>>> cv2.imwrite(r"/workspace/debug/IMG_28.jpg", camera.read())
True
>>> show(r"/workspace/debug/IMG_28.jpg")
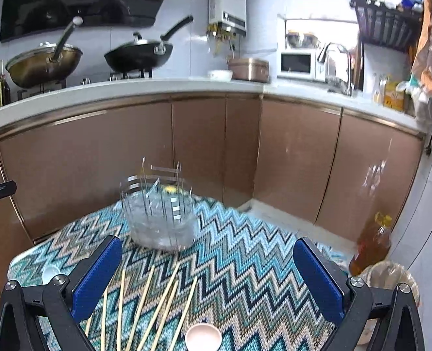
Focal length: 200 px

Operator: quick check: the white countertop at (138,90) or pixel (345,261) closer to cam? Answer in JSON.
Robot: {"answer": "pixel (345,261)"}
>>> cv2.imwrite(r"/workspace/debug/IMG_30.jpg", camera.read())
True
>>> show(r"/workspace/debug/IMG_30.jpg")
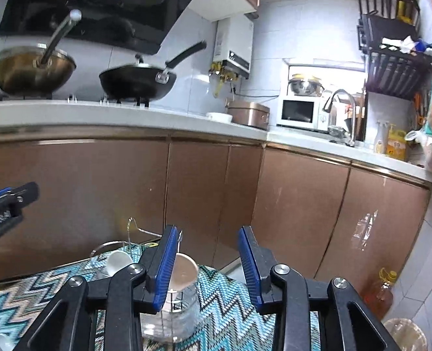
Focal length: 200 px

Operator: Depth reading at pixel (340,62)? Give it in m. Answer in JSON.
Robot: {"answer_m": 1.114}
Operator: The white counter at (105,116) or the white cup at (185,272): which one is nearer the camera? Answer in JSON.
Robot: {"answer": "white cup"}
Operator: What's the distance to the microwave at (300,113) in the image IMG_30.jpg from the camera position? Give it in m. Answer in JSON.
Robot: {"answer_m": 1.347}
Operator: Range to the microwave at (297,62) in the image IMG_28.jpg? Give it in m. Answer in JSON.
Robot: {"answer_m": 1.260}
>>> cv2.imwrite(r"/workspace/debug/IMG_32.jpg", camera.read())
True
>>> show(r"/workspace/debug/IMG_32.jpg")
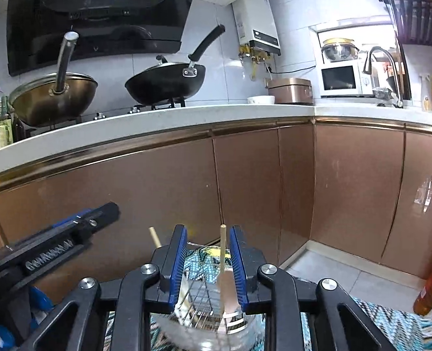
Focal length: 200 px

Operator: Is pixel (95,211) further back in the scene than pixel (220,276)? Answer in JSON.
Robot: {"answer": false}
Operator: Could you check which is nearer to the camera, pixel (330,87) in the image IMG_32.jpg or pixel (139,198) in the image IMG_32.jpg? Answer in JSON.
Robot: {"answer": "pixel (139,198) in the image IMG_32.jpg"}
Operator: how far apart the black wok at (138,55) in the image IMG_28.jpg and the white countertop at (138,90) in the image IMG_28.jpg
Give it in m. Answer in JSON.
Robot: {"answer_m": 0.281}
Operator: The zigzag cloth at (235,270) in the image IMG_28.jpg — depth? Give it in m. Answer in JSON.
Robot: {"answer_m": 0.348}
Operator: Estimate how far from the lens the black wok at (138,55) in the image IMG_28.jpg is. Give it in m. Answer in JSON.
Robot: {"answer_m": 0.653}
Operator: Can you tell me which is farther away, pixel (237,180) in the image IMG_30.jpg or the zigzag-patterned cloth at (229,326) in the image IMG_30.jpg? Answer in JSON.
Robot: {"answer": "pixel (237,180) in the image IMG_30.jpg"}
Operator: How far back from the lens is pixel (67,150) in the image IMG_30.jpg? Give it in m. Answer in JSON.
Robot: {"answer_m": 0.327}
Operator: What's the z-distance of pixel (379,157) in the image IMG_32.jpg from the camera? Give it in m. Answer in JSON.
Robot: {"answer_m": 0.625}
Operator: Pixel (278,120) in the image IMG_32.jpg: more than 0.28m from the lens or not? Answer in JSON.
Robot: {"answer": true}
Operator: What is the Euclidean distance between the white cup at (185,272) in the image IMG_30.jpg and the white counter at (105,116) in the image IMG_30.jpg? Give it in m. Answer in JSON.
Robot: {"answer_m": 0.348}
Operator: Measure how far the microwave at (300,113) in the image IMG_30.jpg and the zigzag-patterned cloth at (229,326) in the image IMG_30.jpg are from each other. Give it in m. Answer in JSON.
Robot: {"answer_m": 1.421}
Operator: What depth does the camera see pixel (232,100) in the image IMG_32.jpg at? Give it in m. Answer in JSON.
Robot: {"answer_m": 1.243}
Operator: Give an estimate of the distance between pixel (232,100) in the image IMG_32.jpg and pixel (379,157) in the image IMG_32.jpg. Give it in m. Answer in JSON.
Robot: {"answer_m": 0.929}
